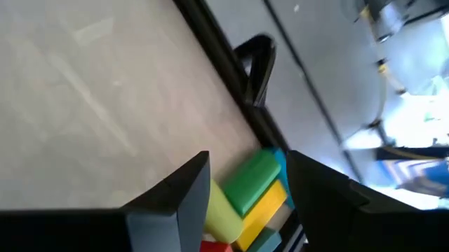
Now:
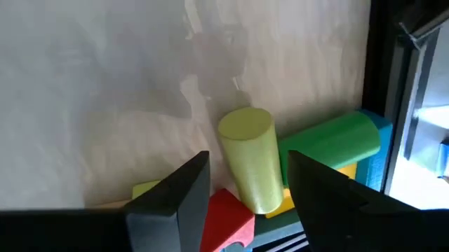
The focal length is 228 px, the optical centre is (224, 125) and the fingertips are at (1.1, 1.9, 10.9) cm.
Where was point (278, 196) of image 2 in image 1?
[239, 227]
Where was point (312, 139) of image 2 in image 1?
[241, 177]
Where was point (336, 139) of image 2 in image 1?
[254, 170]
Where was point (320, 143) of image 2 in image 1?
[247, 177]
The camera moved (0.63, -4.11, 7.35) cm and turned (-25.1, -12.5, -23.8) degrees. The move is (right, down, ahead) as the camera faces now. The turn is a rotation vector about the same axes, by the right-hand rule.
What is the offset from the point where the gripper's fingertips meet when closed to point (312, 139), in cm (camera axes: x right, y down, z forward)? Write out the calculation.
In image 1: (241, 177)
Lens distortion: small
With the camera's turn undone = (241, 177) rotated by (25.1, 12.5, 23.8) degrees = (289, 91)
Shift in y = 91 - 139 = -48 px
Pixels from centre = 91 - 125 = -34 px
Depth = (focal length · move down - pixels from centre · move ahead) / shift = (228 · (-4.11) - (-34) · 7.35) / (-48) = (-937.08 - (-249.9)) / (-48) = -687.18 / (-48) = 14.3 cm
Right of the camera = (x - centre x) · depth / focal length = (312 - 224) · 14.3 / 228 = 5.5 cm
Down from the camera = (y - centre y) · depth / focal length = (139 - 125) · 14.3 / 228 = 0.9 cm
From the fingertips = (right, down, depth) - fingertips = (5.5, 0.9, 14.3) - (1.1, 1.9, 10.9) = (4.4, -1.0, 3.4) cm
Would the fingertips close on that exact spot? no
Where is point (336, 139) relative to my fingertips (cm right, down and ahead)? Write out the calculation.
In image 1: (254, 170)
Lens distortion: small
With the camera's turn undone = (254, 170) rotated by (25.1, 12.5, 23.8) degrees = (305, 90)
Shift in y = 90 - 139 = -49 px
Pixels from centre = 90 - 125 = -35 px
Depth = (focal length · move down - pixels from centre · move ahead) / shift = (228 · (-4.11) - (-35) · 7.35) / (-49) = (-937.08 - (-257.25)) / (-49) = -679.83 / (-49) = 13.9 cm
Right of the camera = (x - centre x) · depth / focal length = (336 - 224) · 13.9 / 228 = 6.8 cm
Down from the camera = (y - centre y) · depth / focal length = (139 - 125) · 13.9 / 228 = 0.9 cm
From the fingertips = (right, down, depth) - fingertips = (6.8, 0.9, 13.9) - (1.1, 1.9, 10.9) = (5.7, -1.0, 3.0) cm
Would the fingertips close on that exact spot? no
